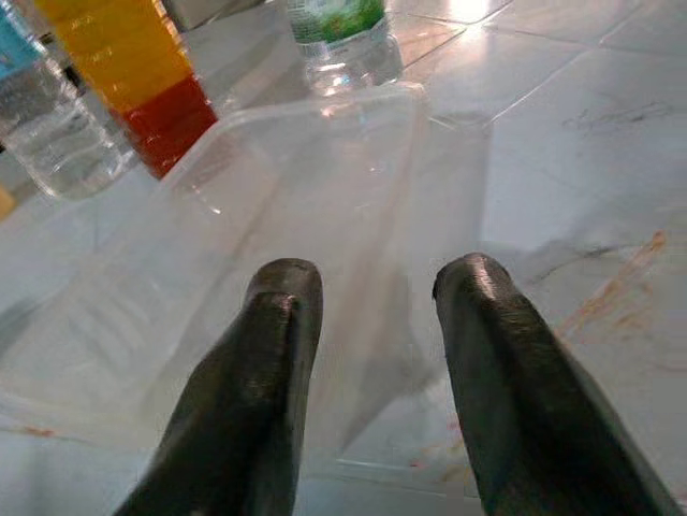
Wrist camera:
Please determine how far apart point column 417, row 343 and the tub at column 289, row 183 are. Report lengths in inches. Digits only. 5.6
Is the tub at column 289, row 183 nearer to the point the photo was taken from than point column 417, row 343? No.
Could you estimate how far point column 657, row 187 is from the camera, in inches? Digits only. 6.1
Ranking point column 644, row 424 and point column 525, row 95 by distance from the camera, which comes out farther? point column 525, row 95
